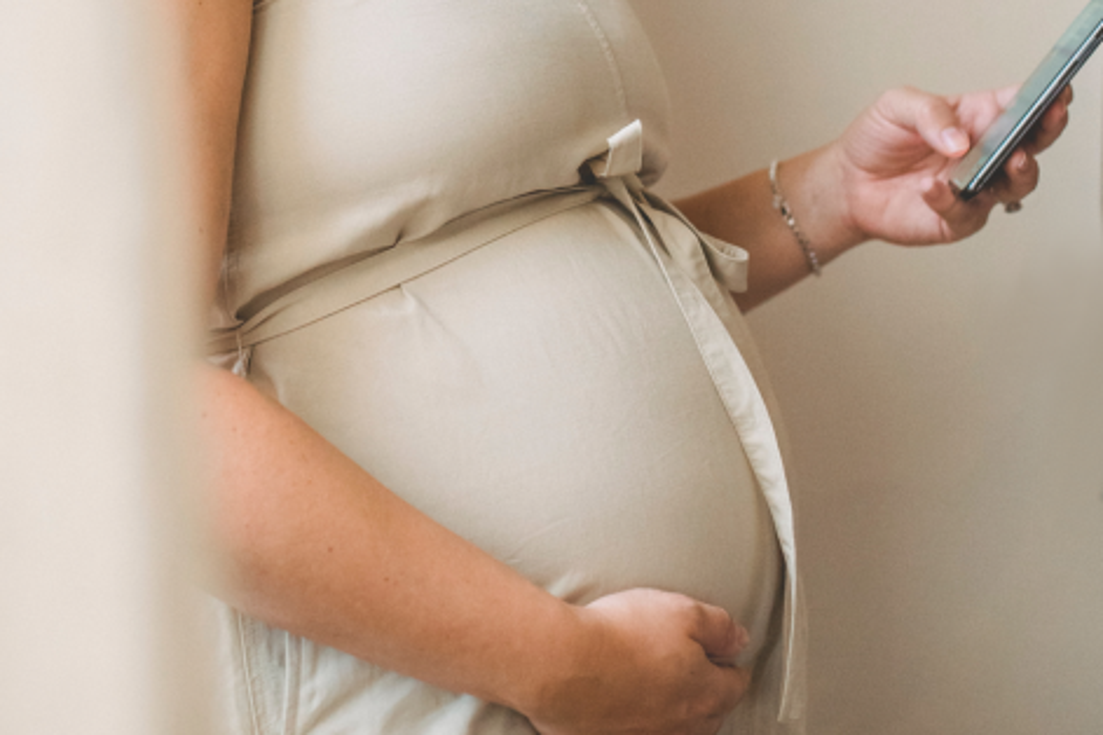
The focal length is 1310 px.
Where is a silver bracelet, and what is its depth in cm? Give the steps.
Pixel: (790, 218)
Edge pixels: (771, 162), (818, 275)
Apparent size = sqrt((818 - 771)^2 + (275 - 162)^2) = 122 px
Real size: about 6.7 cm
Depth = focal length * real size / apparent size = 1310 * 6.7 / 122 = 71.9 cm
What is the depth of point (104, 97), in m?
0.207
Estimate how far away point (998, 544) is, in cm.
93.1
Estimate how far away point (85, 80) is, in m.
0.207
